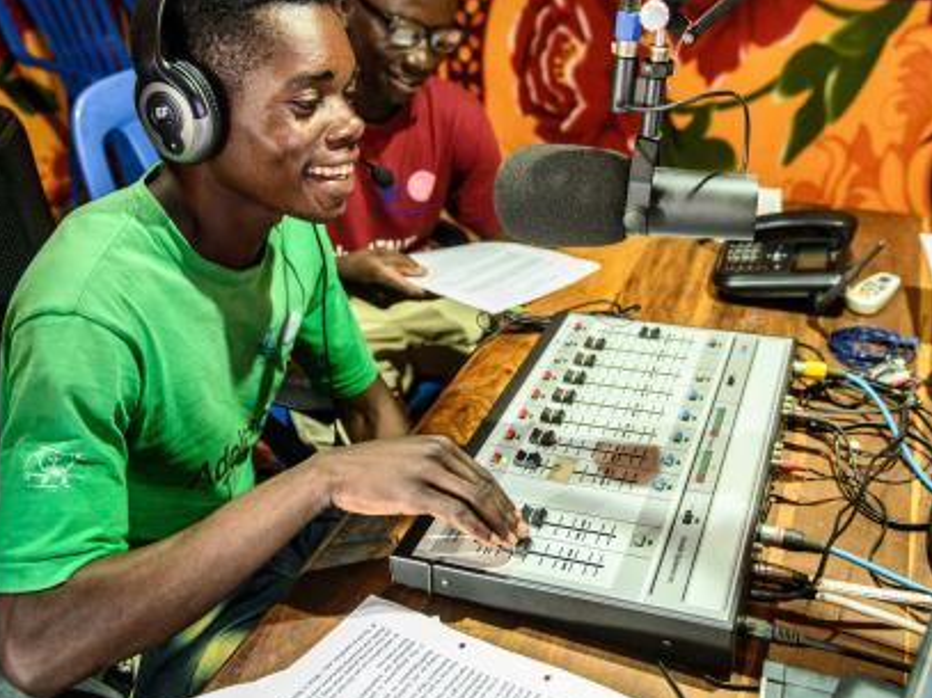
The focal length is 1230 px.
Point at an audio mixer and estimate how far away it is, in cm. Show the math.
Location: (624, 484)
Edges: (509, 607), (761, 337)
Apparent span = sqrt((761 - 509)^2 + (607 - 337)^2) = 369 px
Physical span: about 34.8 cm
Distance from the camera = focal length * physical span / apparent span = 1230 * 34.8 / 369 = 116.0 cm
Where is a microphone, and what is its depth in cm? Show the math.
Location: (605, 204)
Edges: (495, 191), (754, 209)
Apparent span = sqrt((754 - 495)^2 + (209 - 191)^2) = 260 px
Physical span: about 21.7 cm
Distance from the camera = focal length * physical span / apparent span = 1230 * 21.7 / 260 = 102.7 cm
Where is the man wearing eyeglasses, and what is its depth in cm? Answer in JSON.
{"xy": [411, 145], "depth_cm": 207.2}
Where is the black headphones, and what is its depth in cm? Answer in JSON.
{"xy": [175, 81], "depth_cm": 118.5}
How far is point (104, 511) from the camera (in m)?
1.097
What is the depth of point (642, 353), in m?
1.389
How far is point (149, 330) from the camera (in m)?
1.205
